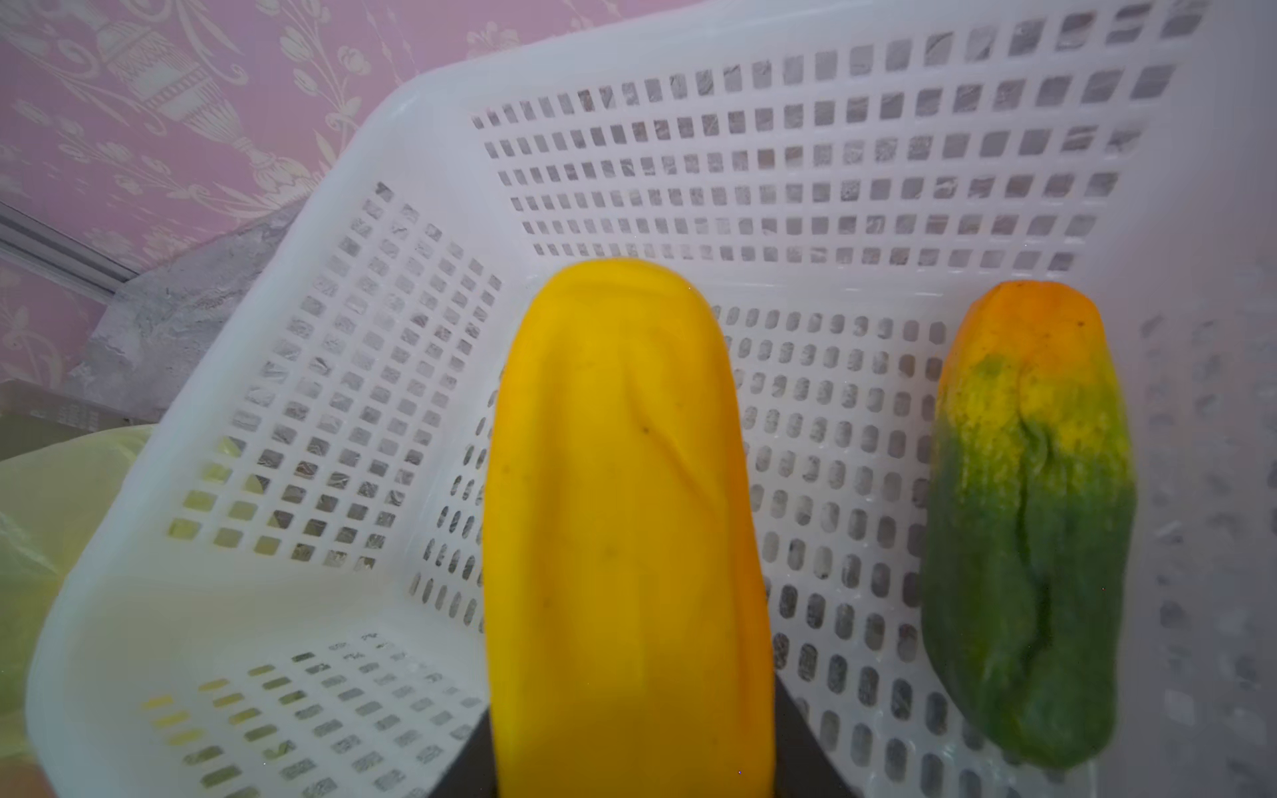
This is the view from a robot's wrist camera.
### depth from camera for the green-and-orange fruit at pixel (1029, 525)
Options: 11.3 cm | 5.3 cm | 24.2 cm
11.3 cm

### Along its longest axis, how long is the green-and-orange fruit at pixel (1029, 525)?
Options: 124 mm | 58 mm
124 mm

